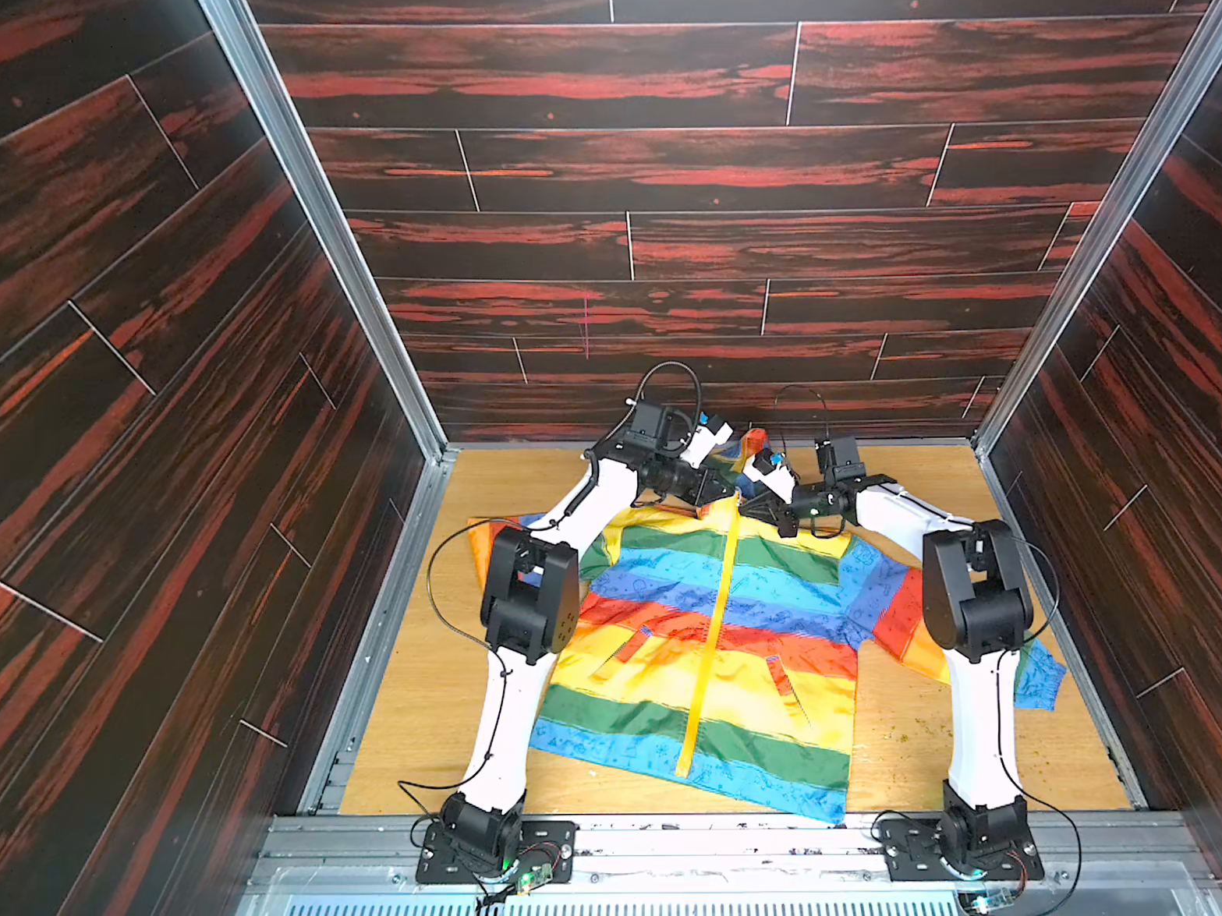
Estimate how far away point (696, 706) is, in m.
0.88
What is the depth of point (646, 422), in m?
0.83
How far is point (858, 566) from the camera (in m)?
1.02
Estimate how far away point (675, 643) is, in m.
0.94
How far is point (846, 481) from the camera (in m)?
0.83
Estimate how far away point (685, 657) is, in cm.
91.1
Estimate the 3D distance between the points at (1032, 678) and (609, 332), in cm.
89.8
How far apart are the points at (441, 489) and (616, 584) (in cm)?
45.1
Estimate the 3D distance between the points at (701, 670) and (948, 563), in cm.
44.4
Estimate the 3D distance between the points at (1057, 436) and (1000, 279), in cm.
29.7
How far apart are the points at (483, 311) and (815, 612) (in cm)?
77.4
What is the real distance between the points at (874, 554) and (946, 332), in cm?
42.6
